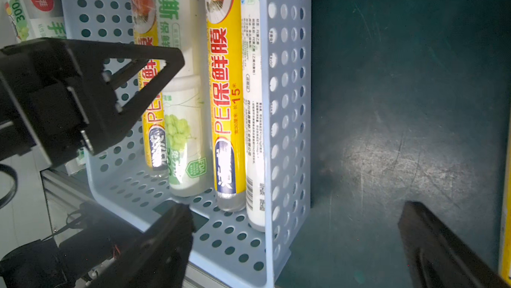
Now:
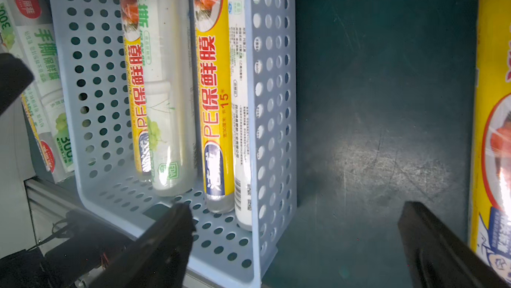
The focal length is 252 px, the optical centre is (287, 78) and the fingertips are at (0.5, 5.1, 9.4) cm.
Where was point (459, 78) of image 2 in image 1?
[492, 75]
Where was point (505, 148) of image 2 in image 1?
out of view
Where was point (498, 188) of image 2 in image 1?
out of view
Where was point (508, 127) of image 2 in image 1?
out of view
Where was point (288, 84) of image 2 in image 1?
[303, 79]
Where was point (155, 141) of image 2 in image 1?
[169, 137]
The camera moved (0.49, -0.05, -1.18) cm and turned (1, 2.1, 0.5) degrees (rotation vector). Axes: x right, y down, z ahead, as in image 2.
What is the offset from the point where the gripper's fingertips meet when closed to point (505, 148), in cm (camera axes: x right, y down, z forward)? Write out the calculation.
Match in image 1: out of view, so can't triangulate
Estimated depth ≈ 14.3 cm
Right of the camera ≈ 12.4 cm
Down from the camera ≈ 3.7 cm
Offset = (right, down, depth) - fingertips = (12.4, 3.7, 14.3) - (0.5, 5.1, 9.4) = (11.9, -1.4, 4.9) cm
Between the fingers? no
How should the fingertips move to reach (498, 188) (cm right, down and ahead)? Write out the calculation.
Match in image 1: out of view, so can't triangulate
Estimated depth ≈ 14.8 cm
Right of the camera ≈ 12.4 cm
Down from the camera ≈ 6.0 cm
Offset = (right, down, depth) - fingertips = (12.4, 6.0, 14.8) - (0.5, 5.1, 9.4) = (11.9, 0.9, 5.4) cm
Between the fingers? no
